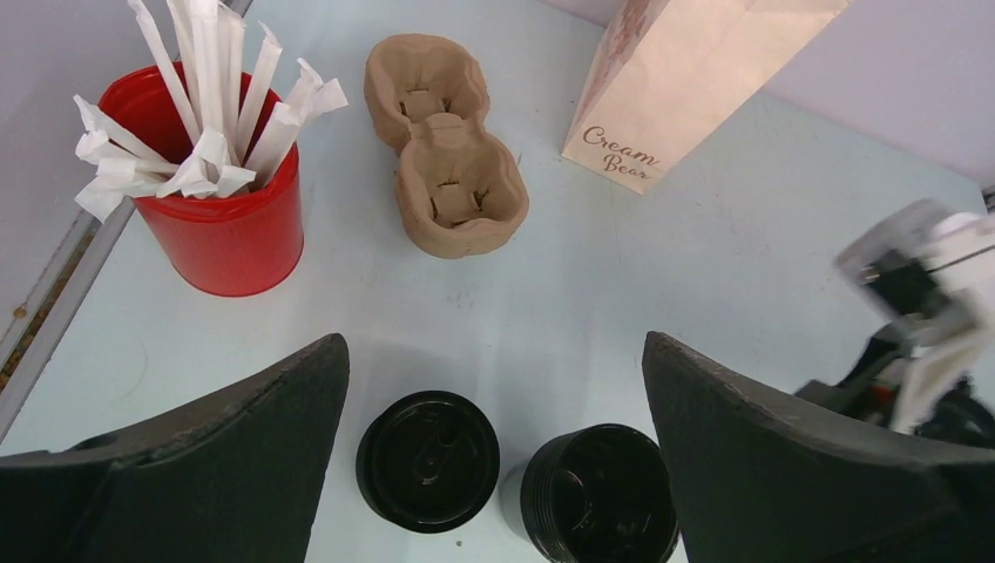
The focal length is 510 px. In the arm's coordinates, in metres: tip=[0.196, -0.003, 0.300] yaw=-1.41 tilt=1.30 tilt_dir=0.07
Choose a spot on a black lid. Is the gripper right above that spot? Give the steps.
Black lid: pixel (426, 458)
Spot straight below the gripper: (405, 432)
Gap right in the image ≈ 0.016 m
Gap up in the image ≈ -0.016 m
Image right, in the arm's axes = (cos(yaw), sin(yaw)) = (cos(-1.41), sin(-1.41)) = (0.160, -0.987)
Image up, in the arm's axes = (-sin(yaw), cos(yaw)) = (0.987, 0.160)
Move = gap right × image right + gap up × image up = 0.016 × (0.160, -0.987) + (-0.016) × (0.987, 0.160) = (-0.013, -0.018) m
New position = tip + move = (0.196, -0.003) + (-0.013, -0.018) = (0.183, -0.021) m
Length of the move = √((-0.013)² + (-0.018)²) = 0.022 m
Lined up (within 0.02 m)? 0.022 ≥ 0.02, so no
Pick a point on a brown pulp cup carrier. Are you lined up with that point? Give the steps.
Brown pulp cup carrier: pixel (461, 194)
Spot straight below the gripper: (405, 432)
Gap right in the image ≈ 0.043 m
Gap up in the image ≈ 0.224 m
Image right, in the arm's axes = (cos(yaw), sin(yaw)) = (cos(-1.41), sin(-1.41)) = (0.160, -0.987)
Image up, in the arm's axes = (-sin(yaw), cos(yaw)) = (0.987, 0.160)
Move = gap right × image right + gap up × image up = 0.043 × (0.160, -0.987) + 0.224 × (0.987, 0.160) = (0.228, -0.007) m
New position = tip + move = (0.196, -0.003) + (0.228, -0.007) = (0.424, -0.010) m
Length of the move = √(0.228² + (-0.007)²) = 0.228 m
Lined up (within 0.02 m)? 0.228 ≥ 0.02, so no
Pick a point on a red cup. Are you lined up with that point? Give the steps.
Red cup: pixel (229, 239)
Spot straight below the gripper: (405, 432)
Gap right in the image ≈ -0.124 m
Gap up in the image ≈ 0.114 m
Image right, in the arm's axes = (cos(yaw), sin(yaw)) = (cos(-1.41), sin(-1.41)) = (0.160, -0.987)
Image up, in the arm's axes = (-sin(yaw), cos(yaw)) = (0.987, 0.160)
Move = gap right × image right + gap up × image up = -0.124 × (0.160, -0.987) + 0.114 × (0.987, 0.160) = (0.093, 0.141) m
New position = tip + move = (0.196, -0.003) + (0.093, 0.141) = (0.289, 0.138) m
Length of the move = √(0.093² + 0.141²) = 0.169 m
Lined up (within 0.02 m)? 0.169 ≥ 0.02, so no
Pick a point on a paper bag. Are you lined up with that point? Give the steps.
Paper bag: pixel (689, 53)
Spot straight below the gripper: (405, 432)
Gap right in the image ≈ 0.212 m
Gap up in the image ≈ 0.311 m
Image right, in the arm's axes = (cos(yaw), sin(yaw)) = (cos(-1.41), sin(-1.41)) = (0.160, -0.987)
Image up, in the arm's axes = (-sin(yaw), cos(yaw)) = (0.987, 0.160)
Move = gap right × image right + gap up × image up = 0.212 × (0.160, -0.987) + 0.311 × (0.987, 0.160) = (0.341, -0.159) m
New position = tip + move = (0.196, -0.003) + (0.341, -0.159) = (0.537, -0.162) m
Length of the move = √(0.341² + (-0.159)²) = 0.376 m
Lined up (within 0.02 m)? 0.376 ≥ 0.02, so no
